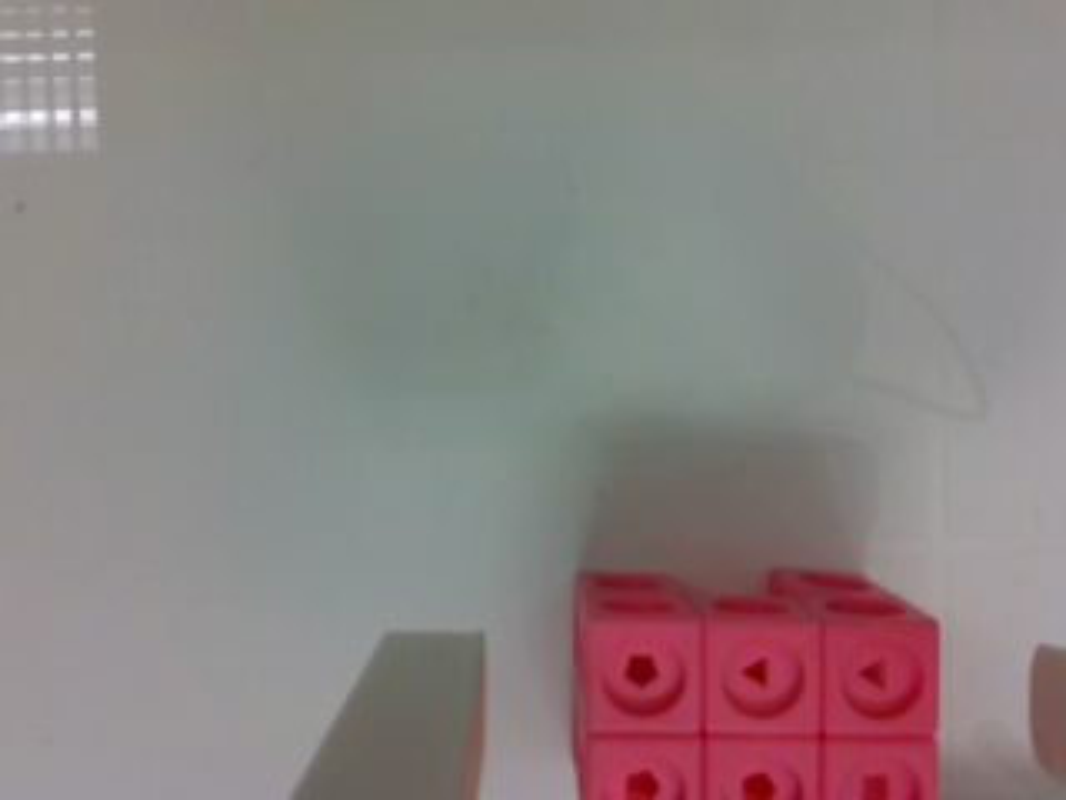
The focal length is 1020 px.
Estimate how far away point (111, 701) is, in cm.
20.6
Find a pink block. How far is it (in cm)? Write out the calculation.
Pixel: (861, 768)
Edge pixels: (824, 768), (937, 768)
Apparent size = 937 - 824 = 113 px
Actual size ≈ 1.9 cm
Depth = focal length · actual size / apparent size = 1020 · 1.9 / 113 = 17.2 cm
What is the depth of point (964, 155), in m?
0.20
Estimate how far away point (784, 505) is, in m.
0.21
